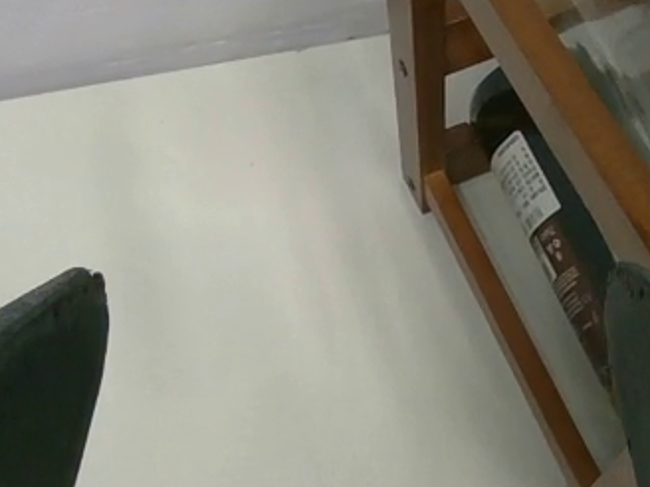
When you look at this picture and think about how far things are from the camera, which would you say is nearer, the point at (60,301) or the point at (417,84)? point at (60,301)
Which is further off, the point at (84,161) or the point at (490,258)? point at (84,161)
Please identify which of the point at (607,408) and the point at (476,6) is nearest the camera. point at (476,6)
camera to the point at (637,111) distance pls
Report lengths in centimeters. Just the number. 32.1
